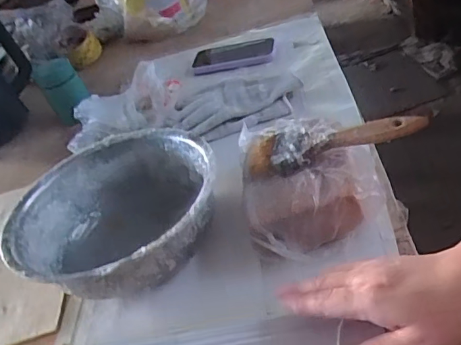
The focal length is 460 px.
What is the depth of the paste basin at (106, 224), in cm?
49.3
